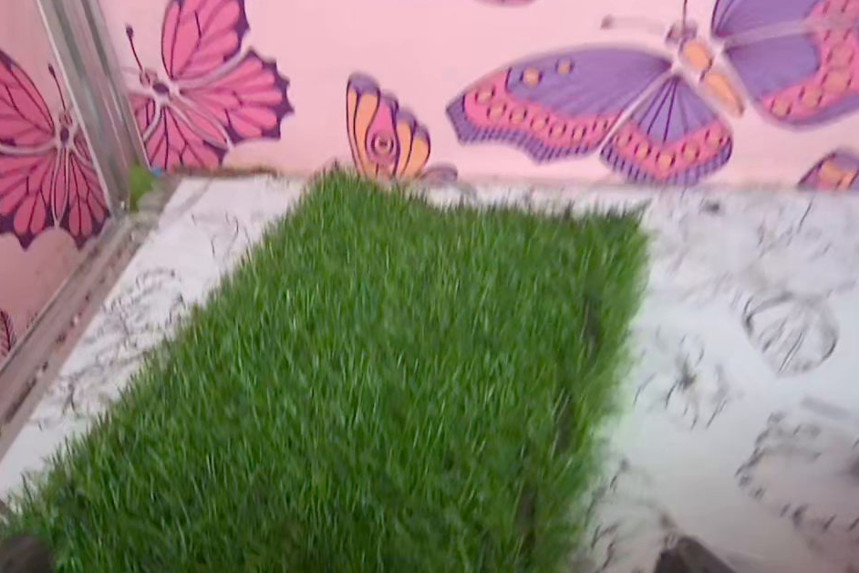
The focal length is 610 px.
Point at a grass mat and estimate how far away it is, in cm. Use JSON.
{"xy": [322, 400], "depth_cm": 29.9}
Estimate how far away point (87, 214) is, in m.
0.555
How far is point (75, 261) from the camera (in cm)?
54.3
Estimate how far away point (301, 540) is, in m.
0.248
